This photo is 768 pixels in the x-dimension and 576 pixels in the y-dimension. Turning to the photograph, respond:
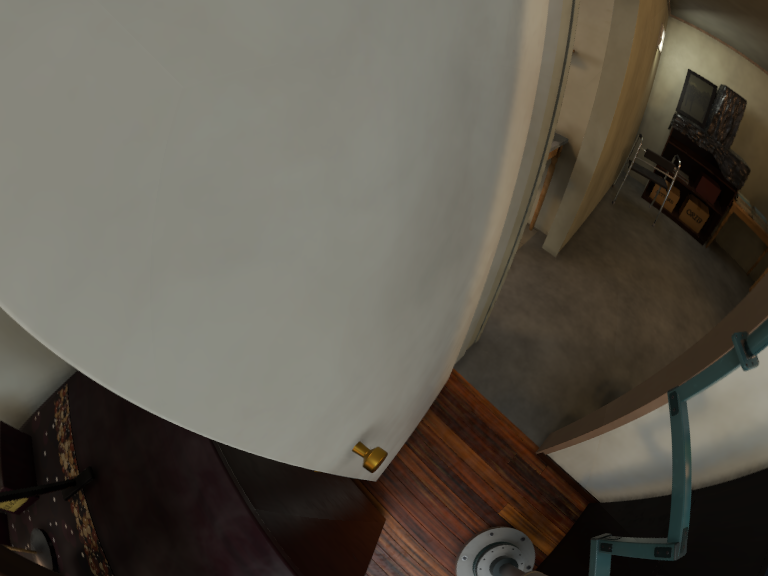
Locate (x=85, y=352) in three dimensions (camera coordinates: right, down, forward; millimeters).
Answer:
(-97, 21, 60)

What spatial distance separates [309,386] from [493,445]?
4.625ft

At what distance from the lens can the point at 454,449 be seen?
1.28 meters

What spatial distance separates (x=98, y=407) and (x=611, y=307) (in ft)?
8.24

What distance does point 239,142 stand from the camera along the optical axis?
0.08m

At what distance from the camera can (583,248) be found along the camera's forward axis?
2066mm

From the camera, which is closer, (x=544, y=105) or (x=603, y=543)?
(x=603, y=543)

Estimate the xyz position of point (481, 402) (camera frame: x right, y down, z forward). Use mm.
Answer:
(508, 596, 1417)

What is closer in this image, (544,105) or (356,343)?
(356,343)

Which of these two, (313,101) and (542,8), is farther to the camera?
(542,8)

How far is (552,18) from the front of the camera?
0.35 m

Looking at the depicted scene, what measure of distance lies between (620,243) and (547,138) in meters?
2.21

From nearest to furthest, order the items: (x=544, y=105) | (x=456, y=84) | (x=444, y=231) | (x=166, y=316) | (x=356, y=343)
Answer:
(x=166, y=316) → (x=456, y=84) → (x=356, y=343) → (x=444, y=231) → (x=544, y=105)

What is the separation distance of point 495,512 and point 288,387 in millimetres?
1447

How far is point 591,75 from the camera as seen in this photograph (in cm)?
114.9

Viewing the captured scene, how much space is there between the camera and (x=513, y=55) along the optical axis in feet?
0.81

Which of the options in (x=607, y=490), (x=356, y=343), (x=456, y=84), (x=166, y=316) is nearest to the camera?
(x=166, y=316)

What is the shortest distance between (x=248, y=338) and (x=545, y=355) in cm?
177.9

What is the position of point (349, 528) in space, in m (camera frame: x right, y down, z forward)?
(-0.078, 0.542, 0.515)

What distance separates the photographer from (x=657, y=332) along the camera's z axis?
5.036ft

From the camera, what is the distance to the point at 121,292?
0.07 metres

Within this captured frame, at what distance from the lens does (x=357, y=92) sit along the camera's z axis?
0.11 m

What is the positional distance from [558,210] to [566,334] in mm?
849
